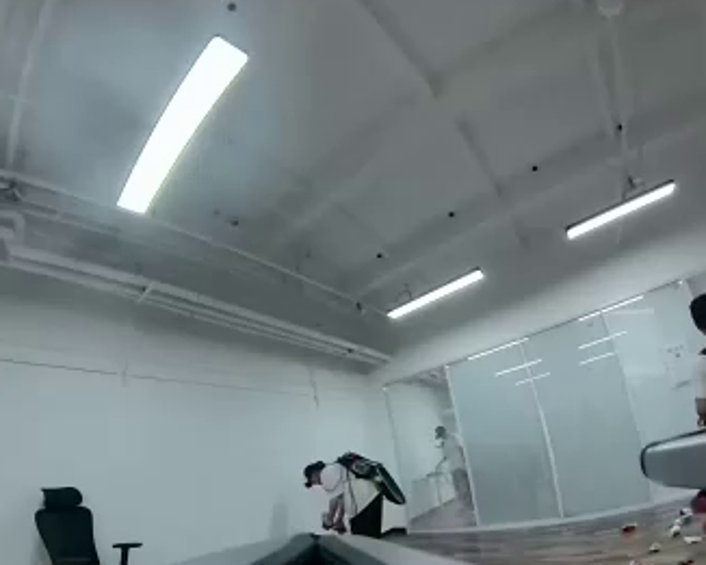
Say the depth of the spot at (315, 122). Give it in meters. Around 2.713 m
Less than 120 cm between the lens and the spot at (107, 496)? No
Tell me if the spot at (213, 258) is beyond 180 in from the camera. No
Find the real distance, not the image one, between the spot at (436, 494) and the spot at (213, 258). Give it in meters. Around 4.174 m
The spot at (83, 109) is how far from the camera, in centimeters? Around 185.7 cm
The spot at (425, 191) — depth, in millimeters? Around 3643 mm
